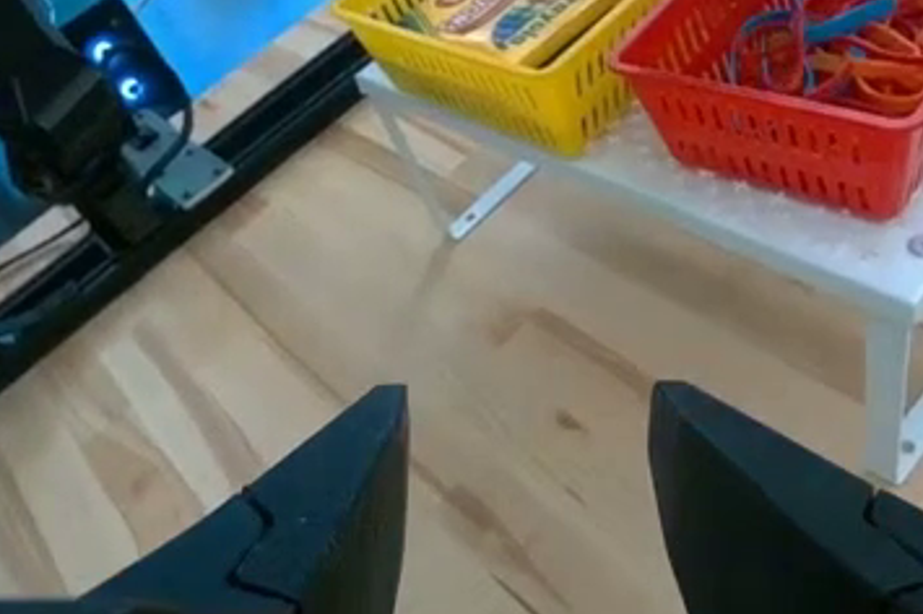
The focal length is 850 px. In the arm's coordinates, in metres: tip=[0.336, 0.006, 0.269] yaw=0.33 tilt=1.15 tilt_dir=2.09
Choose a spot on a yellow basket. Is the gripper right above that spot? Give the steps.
Yellow basket: at (510, 14)
Where the gripper would land: below the picture
Error right in the picture ≈ -0.034 m
Error up in the picture ≈ 0.296 m
Picture right, in the arm's axes = (cos(yaw), sin(yaw)) = (cos(0.33), sin(0.33)) = (0.946, 0.324)
Picture up, in the arm's axes = (-sin(yaw), cos(yaw)) = (-0.324, 0.946)
Move = error right × picture right + error up × picture up = -0.034 × (0.946, 0.324) + 0.296 × (-0.324, 0.946) = (-0.128, 0.269) m
New position = tip + move = (0.336, 0.006) + (-0.128, 0.269) = (0.208, 0.275) m
Distance to move = √((-0.128)² + 0.269²) = 0.298 m
Lined up (within 0.02 m)? 0.298 ≥ 0.02, so no
